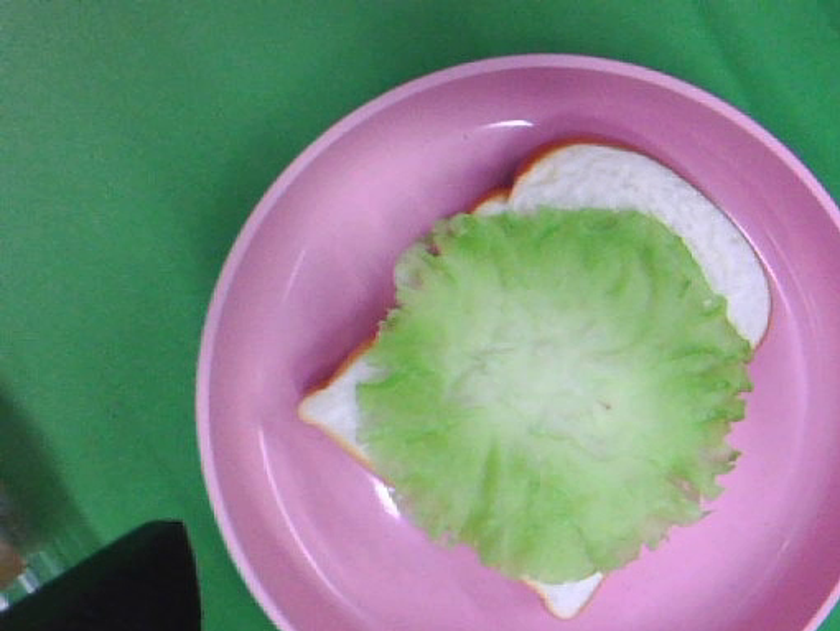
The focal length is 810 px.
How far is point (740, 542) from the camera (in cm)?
27.5
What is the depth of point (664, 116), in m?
0.247
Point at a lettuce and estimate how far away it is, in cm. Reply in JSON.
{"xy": [552, 387], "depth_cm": 24.5}
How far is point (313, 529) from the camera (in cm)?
25.7
